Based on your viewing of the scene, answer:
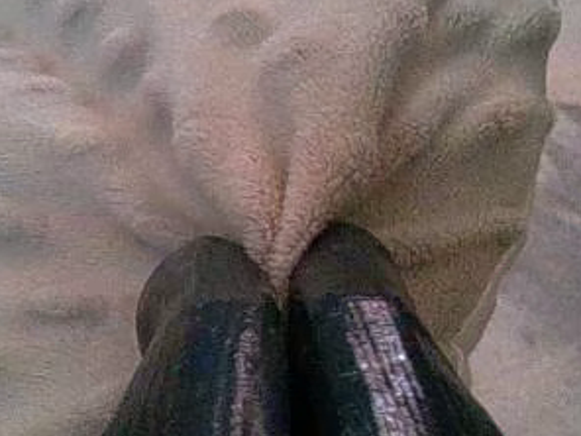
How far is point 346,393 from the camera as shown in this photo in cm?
6.5

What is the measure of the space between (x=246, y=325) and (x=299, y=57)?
1.94 inches

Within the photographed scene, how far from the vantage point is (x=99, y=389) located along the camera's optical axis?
0.329 feet

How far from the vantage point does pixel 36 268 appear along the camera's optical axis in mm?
113

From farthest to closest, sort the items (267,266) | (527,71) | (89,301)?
1. (527,71)
2. (89,301)
3. (267,266)

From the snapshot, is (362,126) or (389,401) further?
(362,126)

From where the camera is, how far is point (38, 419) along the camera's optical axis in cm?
9.8

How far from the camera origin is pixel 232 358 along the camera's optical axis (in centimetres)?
6.6

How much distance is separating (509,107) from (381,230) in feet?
0.099

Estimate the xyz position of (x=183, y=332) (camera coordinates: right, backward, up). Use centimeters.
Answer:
(-0.9, -6.9, -1.0)

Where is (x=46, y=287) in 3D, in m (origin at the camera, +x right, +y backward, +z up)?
(-0.035, -0.111, -0.010)

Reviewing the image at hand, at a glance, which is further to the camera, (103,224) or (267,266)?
(103,224)

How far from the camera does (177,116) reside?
0.108 metres

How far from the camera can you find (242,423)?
0.200 feet

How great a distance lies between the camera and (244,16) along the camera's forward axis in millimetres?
122

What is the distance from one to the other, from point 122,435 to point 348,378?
0.019 meters

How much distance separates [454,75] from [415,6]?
1.2cm

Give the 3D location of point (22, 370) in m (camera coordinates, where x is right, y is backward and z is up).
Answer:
(-0.035, -0.103, -0.020)

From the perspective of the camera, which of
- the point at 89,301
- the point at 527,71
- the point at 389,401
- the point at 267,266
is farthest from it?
the point at 527,71

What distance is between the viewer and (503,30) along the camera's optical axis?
5.08 inches
